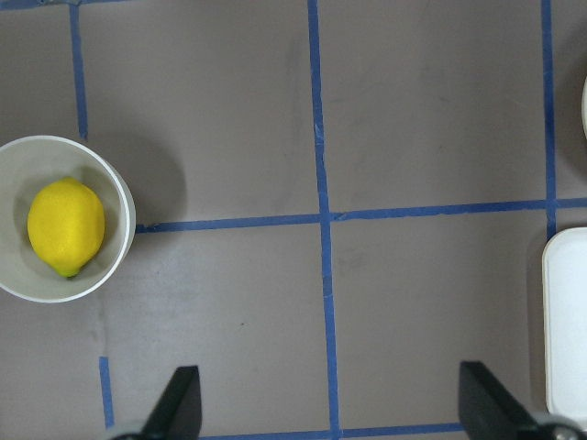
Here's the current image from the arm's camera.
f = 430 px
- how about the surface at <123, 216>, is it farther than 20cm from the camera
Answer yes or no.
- yes
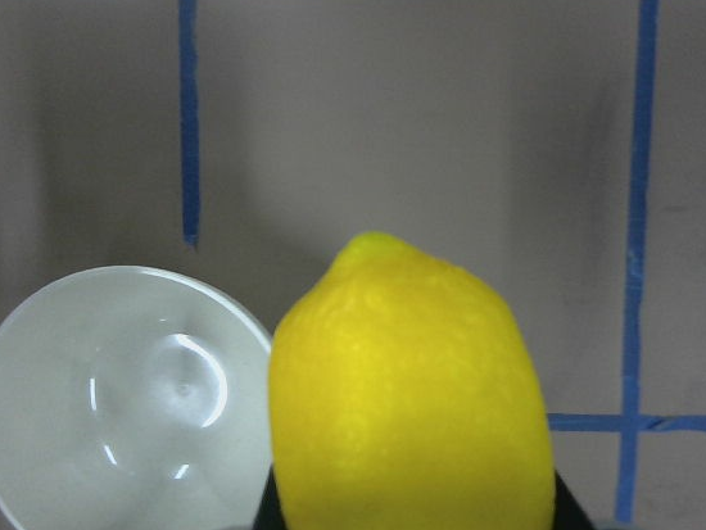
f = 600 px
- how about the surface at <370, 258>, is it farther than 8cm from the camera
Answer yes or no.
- yes
